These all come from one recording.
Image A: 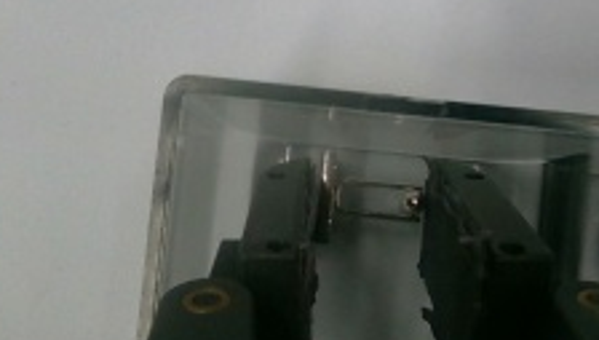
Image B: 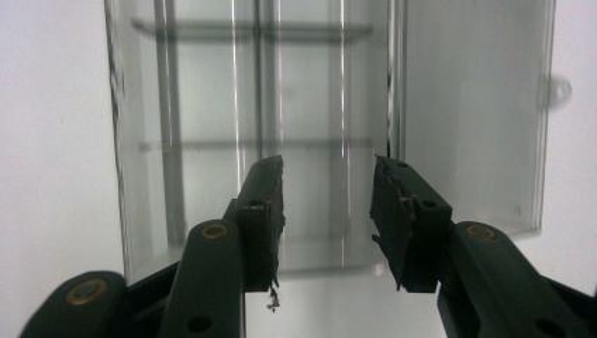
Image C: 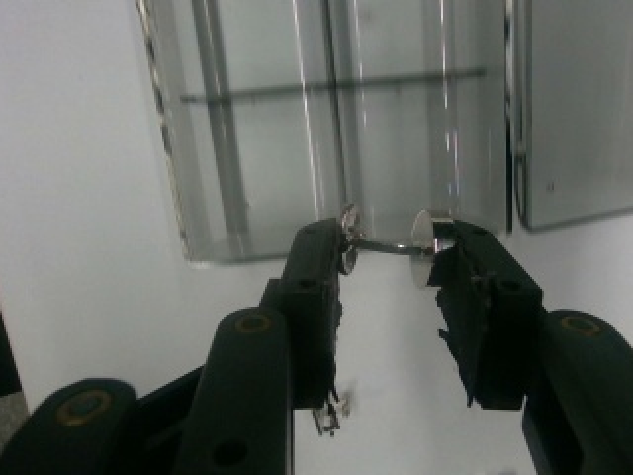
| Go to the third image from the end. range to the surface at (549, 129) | 2.8 in |
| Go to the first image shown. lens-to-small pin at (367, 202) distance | 4.5 in |
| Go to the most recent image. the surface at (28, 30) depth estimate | 7.4 in |
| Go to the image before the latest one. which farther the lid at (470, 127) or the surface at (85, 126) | the lid at (470, 127) |
